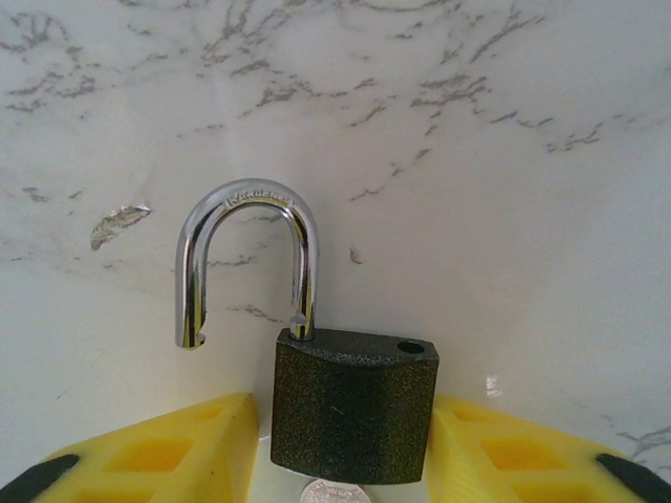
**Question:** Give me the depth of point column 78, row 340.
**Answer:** The range from the camera to point column 78, row 340 is 8.9 cm.

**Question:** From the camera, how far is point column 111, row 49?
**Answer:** Looking through the camera, point column 111, row 49 is about 7.7 cm away.

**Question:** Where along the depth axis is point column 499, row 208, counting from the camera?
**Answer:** In this image, the depth of point column 499, row 208 is roughly 8.4 cm.

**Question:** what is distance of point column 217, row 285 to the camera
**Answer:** The distance from the camera to point column 217, row 285 is 8.7 cm.

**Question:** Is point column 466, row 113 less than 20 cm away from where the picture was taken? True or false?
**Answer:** True.

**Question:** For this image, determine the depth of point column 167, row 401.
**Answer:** Along the camera's viewing axis, point column 167, row 401 is 9.3 cm out.

